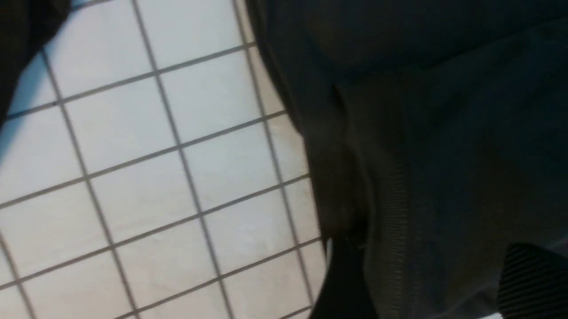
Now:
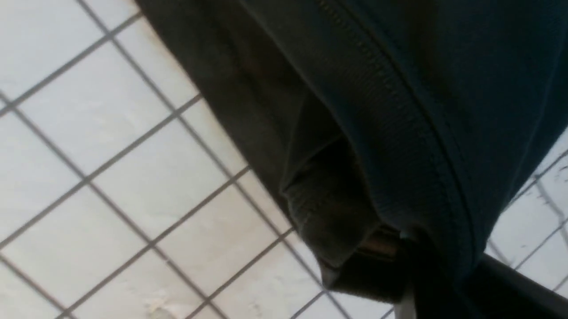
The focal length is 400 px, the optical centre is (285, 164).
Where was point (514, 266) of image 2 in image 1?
out of view
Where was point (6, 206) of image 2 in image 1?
[156, 285]
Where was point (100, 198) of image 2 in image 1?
[218, 296]
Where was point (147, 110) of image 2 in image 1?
[272, 243]
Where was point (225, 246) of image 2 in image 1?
out of view
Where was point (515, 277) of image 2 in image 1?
on the gripper
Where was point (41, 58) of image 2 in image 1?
[220, 193]
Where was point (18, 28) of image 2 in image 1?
[214, 171]
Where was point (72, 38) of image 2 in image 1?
[244, 185]
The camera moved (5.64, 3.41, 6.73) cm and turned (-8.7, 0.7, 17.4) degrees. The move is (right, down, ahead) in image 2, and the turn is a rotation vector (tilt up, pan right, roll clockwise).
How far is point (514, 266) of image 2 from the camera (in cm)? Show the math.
Same point in image 1: out of view, so can't triangulate
Depth by eye ≈ 25.0 cm
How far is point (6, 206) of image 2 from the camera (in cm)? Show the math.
Same point in image 1: (156, 285)
Lens distortion: small
Without the rotation = (156, 285) rotated by (8.7, -0.7, -17.4) degrees = (188, 254)
Shift in x = 188 - 6 = 182 px
Pixels from centre = 188 - 285 = -97 px
Depth = (focal length · move right - pixels from centre · move ahead) / shift = (400 · 5.64 - (-97) · 6.73) / 182 = (2256 - (-652.81)) / 182 = 2908.81 / 182 = 16.0 cm
